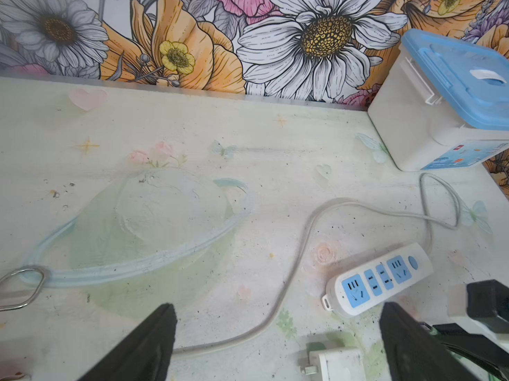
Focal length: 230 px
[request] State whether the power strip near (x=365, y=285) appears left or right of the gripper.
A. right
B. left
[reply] A
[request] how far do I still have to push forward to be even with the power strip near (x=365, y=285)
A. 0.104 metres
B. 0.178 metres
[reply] B
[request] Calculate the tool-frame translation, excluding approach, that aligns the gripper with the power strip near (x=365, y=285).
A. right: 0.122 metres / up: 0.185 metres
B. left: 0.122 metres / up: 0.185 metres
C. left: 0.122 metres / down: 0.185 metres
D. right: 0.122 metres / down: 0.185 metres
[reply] D
